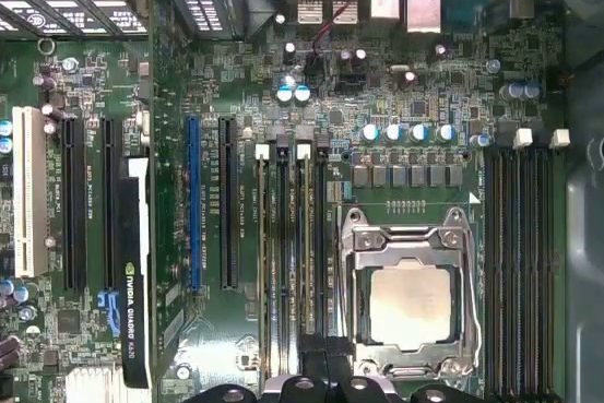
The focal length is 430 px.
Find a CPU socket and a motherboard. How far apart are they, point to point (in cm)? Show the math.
CPU socket: at (412, 323), depth ≈ 22.9 cm
Motherboard: at (330, 188), depth ≈ 23.4 cm
Difference across the image ≈ 8.4 cm
Depth difference = 23.4 − 22.9 = 0.5 cm
Distance = √(difference across the image² + depth difference²) = √(8.4² + 0.5²) = 8.4 cm
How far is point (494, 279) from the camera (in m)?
0.235
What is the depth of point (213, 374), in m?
0.233
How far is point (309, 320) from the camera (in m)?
0.233
